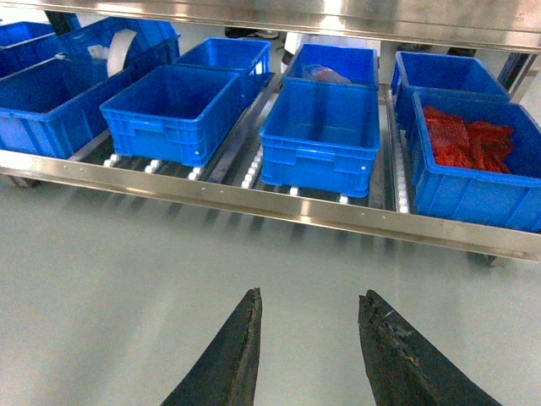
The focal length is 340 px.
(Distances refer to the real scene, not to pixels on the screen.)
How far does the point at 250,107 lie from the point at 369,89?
52.2 centimetres

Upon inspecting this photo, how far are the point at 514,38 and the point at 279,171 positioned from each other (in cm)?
60.9

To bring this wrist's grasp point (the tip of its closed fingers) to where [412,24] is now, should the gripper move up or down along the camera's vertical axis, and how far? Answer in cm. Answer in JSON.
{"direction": "up", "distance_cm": 33.5}

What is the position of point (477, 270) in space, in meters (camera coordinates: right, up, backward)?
(0.731, -0.215, -1.215)

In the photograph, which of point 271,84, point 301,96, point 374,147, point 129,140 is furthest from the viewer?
point 271,84

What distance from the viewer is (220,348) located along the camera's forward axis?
73 mm

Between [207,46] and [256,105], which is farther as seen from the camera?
[207,46]

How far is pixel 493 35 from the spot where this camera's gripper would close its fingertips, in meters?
0.647

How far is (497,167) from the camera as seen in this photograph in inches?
41.20

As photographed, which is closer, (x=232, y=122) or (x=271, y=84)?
(x=232, y=122)

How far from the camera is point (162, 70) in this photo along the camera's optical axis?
1.316 meters

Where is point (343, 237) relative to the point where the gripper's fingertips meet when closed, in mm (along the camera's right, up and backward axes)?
(253, -79, -1205)

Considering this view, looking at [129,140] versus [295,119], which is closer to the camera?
[129,140]

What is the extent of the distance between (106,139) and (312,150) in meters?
0.748

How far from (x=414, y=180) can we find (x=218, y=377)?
105.2 centimetres

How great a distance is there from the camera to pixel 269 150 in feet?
3.122

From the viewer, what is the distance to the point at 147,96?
1.243 metres

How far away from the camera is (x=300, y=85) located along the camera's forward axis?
1218mm

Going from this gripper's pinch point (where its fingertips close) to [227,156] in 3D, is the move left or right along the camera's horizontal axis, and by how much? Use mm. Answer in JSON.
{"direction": "left", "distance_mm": 164}

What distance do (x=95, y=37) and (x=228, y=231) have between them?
0.943 metres

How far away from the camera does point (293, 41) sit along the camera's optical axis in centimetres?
193.9

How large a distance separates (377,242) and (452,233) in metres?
0.386

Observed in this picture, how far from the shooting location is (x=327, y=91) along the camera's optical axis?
47.81 inches

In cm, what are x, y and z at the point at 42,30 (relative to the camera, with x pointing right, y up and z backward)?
(-125.8, 97.5, -181.1)

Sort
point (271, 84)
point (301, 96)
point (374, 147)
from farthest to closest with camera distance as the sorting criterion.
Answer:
point (271, 84) > point (301, 96) > point (374, 147)

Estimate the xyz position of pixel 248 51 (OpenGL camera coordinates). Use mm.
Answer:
(-134, 777, -1629)

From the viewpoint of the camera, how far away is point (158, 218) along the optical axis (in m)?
1.386
